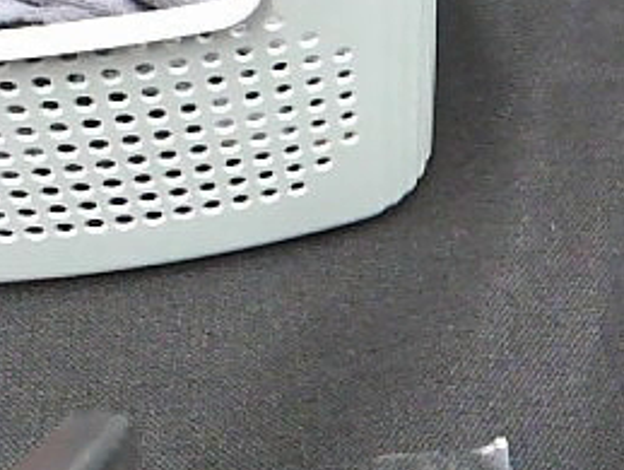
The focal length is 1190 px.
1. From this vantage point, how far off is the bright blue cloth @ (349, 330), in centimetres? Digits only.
Can't see any bright blue cloth.
